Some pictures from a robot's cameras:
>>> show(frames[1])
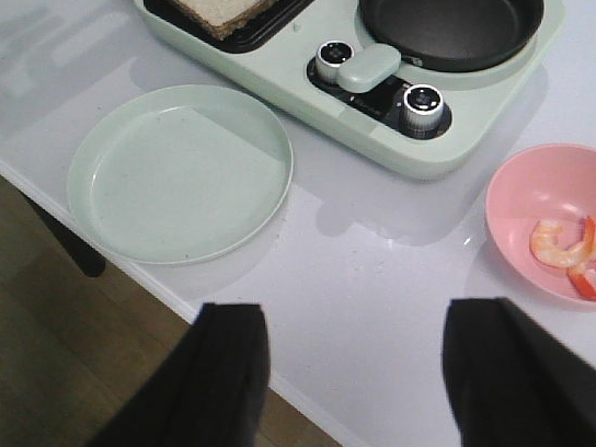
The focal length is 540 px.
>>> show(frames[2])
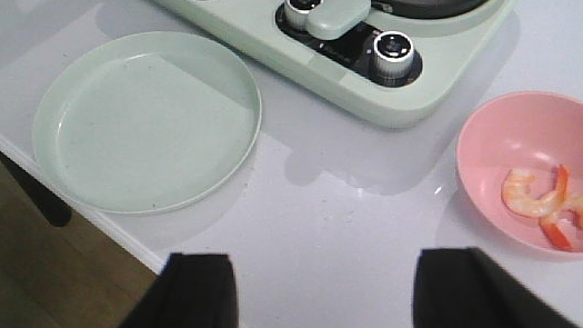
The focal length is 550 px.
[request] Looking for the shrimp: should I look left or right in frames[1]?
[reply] right
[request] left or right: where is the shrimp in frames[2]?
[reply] right
